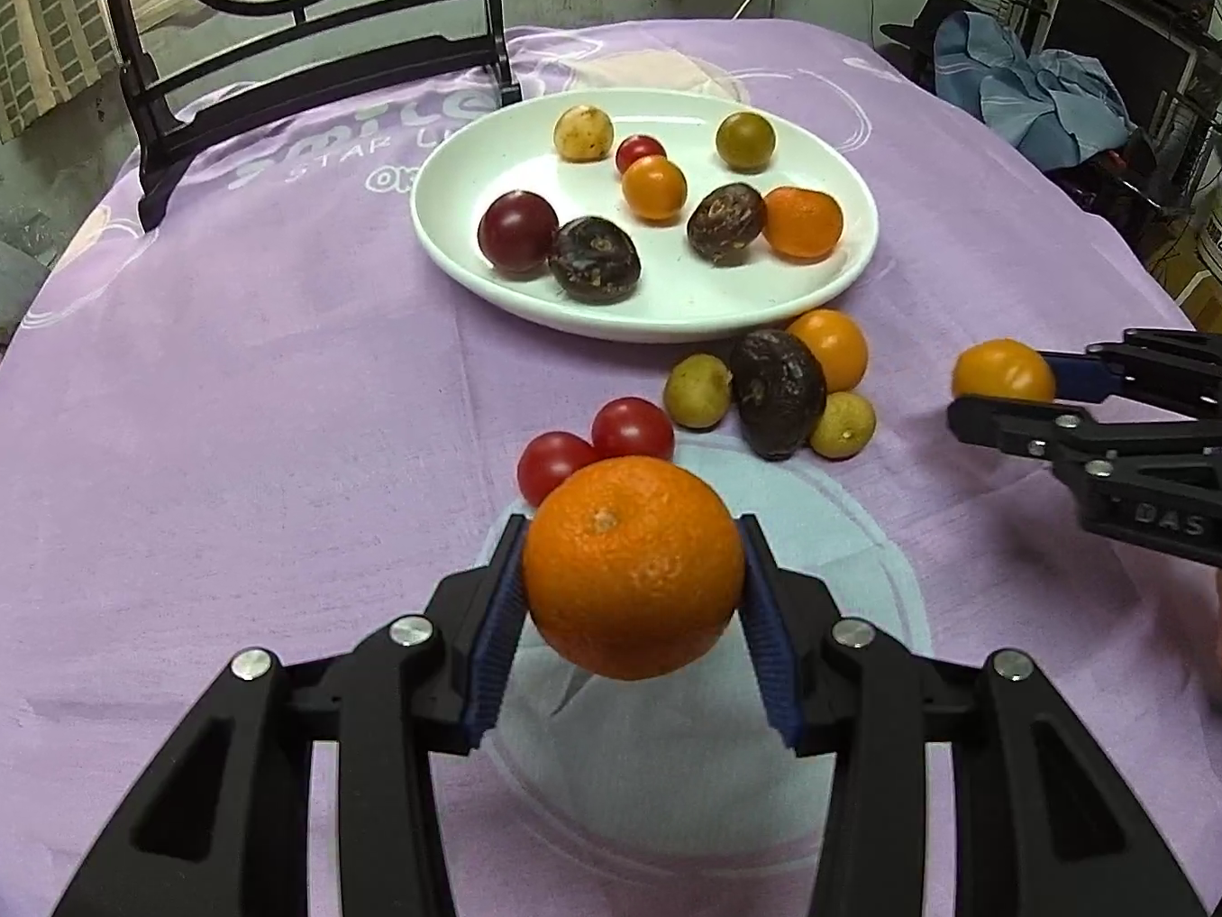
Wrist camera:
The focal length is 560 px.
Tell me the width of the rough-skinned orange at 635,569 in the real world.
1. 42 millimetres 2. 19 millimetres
1.

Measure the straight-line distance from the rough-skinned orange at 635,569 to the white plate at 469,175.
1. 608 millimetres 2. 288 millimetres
2.

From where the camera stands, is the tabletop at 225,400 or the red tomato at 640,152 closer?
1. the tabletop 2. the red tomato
1.

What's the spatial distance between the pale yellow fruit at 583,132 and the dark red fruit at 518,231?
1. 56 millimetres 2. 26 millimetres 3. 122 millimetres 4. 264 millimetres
3.

